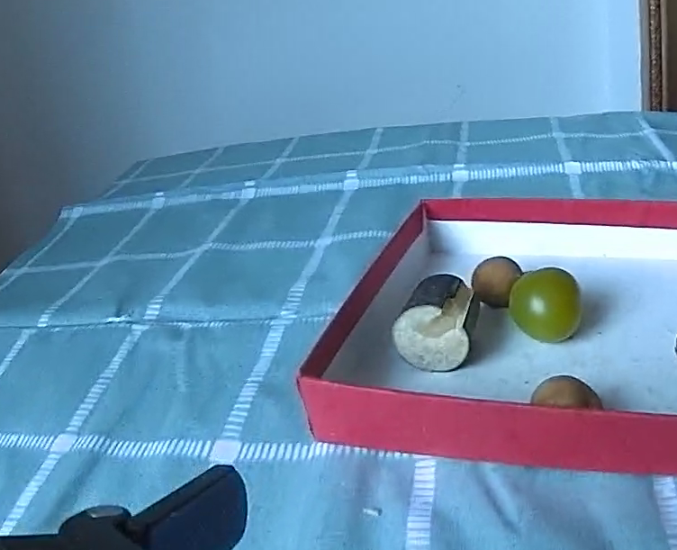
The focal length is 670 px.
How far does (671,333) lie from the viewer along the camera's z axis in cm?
29.5

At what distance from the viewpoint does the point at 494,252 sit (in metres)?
0.399

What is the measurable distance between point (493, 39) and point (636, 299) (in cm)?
64.2

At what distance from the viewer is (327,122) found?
909 mm

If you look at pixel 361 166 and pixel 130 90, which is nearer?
pixel 361 166

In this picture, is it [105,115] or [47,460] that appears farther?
[105,115]

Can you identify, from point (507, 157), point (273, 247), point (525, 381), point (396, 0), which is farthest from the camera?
point (396, 0)

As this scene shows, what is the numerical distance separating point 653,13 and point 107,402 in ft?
2.647

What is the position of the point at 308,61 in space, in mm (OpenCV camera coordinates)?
(-47, -285, 872)

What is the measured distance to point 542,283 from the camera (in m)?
0.297

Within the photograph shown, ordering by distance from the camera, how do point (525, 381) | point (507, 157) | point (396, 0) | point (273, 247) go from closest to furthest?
point (525, 381) → point (273, 247) → point (507, 157) → point (396, 0)

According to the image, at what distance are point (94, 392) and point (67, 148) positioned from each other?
653 millimetres

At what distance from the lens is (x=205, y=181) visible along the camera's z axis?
655 mm

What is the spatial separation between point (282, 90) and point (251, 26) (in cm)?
9.8

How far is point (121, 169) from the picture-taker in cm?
91.4

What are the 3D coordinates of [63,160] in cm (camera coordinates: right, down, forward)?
(-40.0, -16.3, 90.0)

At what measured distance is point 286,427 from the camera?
293mm

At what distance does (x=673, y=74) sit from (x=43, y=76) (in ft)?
2.862

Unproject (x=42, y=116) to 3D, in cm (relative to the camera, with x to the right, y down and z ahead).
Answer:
(-42.7, -22.3, 87.2)

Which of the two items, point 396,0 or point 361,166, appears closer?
point 361,166

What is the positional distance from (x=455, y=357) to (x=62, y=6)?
0.788 m

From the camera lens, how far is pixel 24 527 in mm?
256

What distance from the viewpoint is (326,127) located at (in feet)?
2.988
